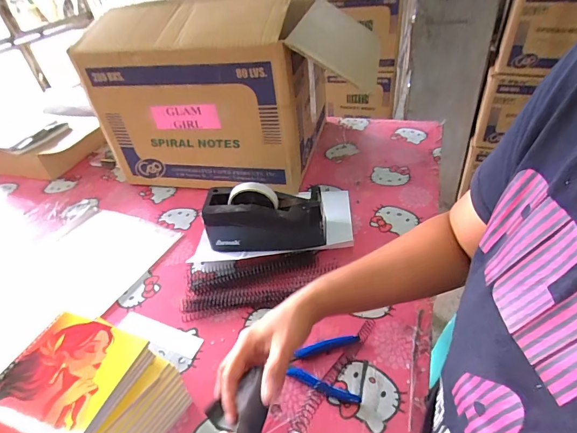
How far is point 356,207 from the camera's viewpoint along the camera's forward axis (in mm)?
709

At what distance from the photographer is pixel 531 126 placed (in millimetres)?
255

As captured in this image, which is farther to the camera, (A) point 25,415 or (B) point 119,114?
(B) point 119,114

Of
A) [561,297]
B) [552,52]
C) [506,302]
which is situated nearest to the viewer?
[561,297]

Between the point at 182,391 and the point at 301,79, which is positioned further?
the point at 301,79

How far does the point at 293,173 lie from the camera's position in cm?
75.3

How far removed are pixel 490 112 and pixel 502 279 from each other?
1.402m

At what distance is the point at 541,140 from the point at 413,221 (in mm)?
434

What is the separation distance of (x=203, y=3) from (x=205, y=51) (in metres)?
0.141

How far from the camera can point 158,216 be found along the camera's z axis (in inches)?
29.89

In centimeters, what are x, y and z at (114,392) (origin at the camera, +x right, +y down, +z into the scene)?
(-19.2, 19.4, 40.6)

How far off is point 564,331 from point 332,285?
0.230 m

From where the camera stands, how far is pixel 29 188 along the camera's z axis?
903 mm

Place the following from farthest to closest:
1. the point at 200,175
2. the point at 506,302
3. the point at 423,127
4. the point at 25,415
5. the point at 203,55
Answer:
1. the point at 423,127
2. the point at 200,175
3. the point at 203,55
4. the point at 25,415
5. the point at 506,302

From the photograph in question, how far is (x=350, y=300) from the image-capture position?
404mm

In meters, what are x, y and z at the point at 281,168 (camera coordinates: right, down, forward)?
(-0.014, -0.097, 0.734)

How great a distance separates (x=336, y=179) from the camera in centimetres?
77.8

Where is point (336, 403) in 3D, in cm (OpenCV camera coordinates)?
(5.8, 22.4, 44.2)

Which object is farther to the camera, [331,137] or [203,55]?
[331,137]

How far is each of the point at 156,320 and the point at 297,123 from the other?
41.9cm

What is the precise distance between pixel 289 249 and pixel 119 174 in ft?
1.675

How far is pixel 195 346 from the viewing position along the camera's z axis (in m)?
0.520

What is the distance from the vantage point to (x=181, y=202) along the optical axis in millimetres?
787
